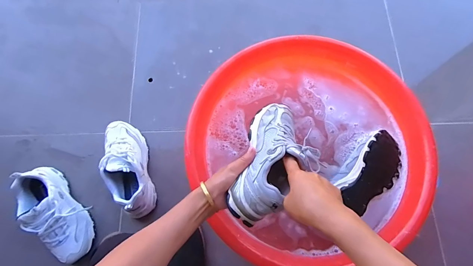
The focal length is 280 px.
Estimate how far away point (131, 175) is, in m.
0.634
